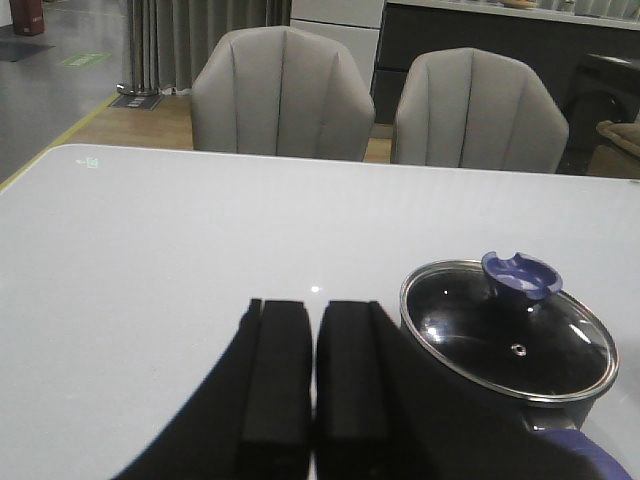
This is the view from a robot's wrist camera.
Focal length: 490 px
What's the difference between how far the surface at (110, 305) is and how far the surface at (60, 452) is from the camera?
0.14 m
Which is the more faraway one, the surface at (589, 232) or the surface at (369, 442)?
The surface at (589, 232)
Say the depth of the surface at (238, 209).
0.71 m
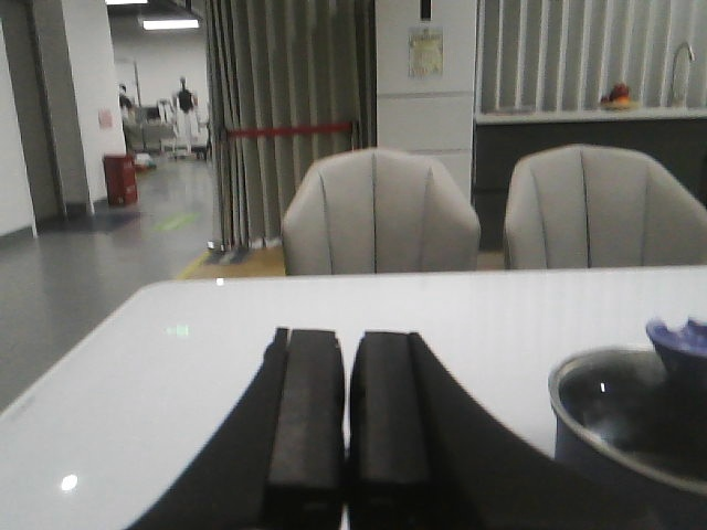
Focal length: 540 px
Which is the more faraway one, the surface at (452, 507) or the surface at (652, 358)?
The surface at (652, 358)
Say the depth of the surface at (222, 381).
0.57 m
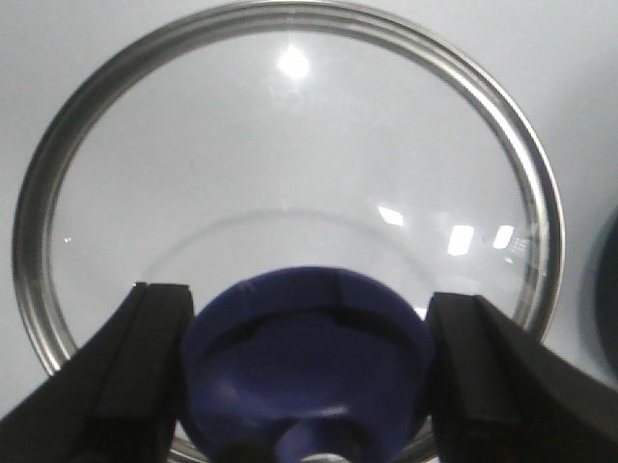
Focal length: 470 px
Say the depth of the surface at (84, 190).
0.23 m
